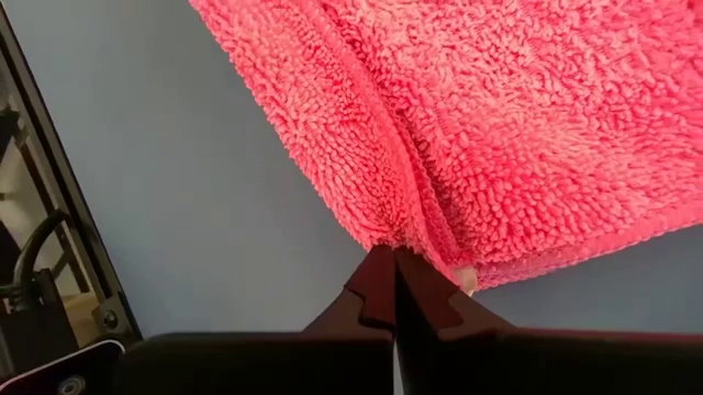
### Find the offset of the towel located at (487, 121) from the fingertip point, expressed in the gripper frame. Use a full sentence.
I can touch the towel with my fingertips by moving 2.5 cm to the right, 4.2 cm up and 0.1 cm back.

